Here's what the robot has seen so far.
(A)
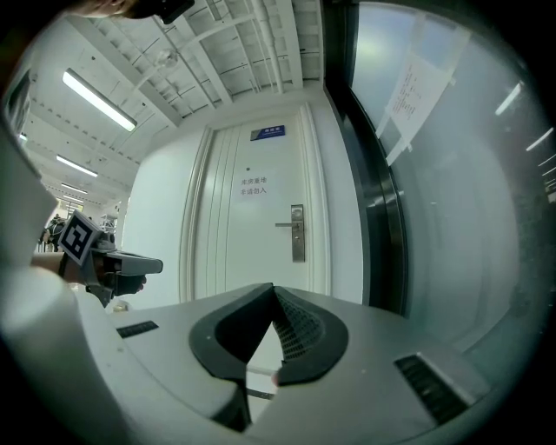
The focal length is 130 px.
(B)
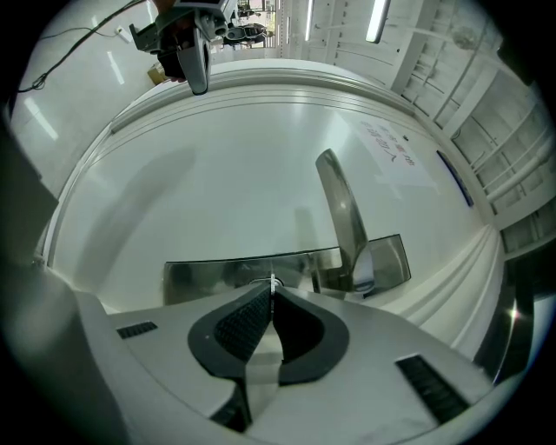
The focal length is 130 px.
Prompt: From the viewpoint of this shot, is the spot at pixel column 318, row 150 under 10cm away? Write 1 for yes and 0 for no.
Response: 0

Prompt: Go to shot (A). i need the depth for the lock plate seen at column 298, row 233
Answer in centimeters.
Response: That's 75.7cm.

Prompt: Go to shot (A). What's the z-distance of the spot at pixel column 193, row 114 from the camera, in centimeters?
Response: The spot at pixel column 193, row 114 sits about 130.7cm away.

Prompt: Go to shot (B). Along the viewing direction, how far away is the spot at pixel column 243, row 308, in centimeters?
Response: The depth is 6.6cm.

